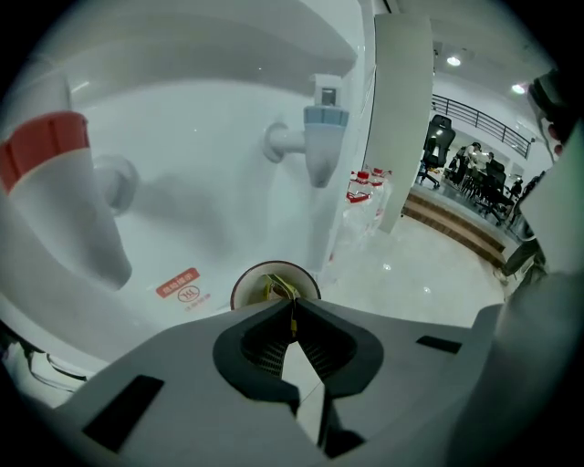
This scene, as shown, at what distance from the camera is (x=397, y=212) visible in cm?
104.4

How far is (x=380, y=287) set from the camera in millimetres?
780

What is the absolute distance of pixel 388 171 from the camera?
913 millimetres

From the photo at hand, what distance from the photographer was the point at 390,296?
0.735m

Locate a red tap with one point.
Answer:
(54, 174)

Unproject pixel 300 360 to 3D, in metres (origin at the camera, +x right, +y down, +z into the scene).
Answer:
(0.034, 0.515, 0.435)

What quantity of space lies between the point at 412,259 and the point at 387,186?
0.668 meters

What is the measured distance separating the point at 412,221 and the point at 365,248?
1066mm

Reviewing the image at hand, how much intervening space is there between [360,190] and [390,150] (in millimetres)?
588

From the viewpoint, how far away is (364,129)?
0.882 meters

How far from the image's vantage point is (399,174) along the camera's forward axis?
2.916 ft

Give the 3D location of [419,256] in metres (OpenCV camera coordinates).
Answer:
(1.149, 0.216, 0.974)

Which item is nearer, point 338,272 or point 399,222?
point 338,272

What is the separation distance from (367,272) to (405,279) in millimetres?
326

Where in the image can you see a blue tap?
[324,138]

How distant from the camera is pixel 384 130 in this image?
0.800m

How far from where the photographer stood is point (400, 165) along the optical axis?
851 millimetres

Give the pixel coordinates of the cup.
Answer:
(275,284)

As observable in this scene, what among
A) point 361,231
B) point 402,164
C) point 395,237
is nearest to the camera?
point 361,231

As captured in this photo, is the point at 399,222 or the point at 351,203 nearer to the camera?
the point at 351,203
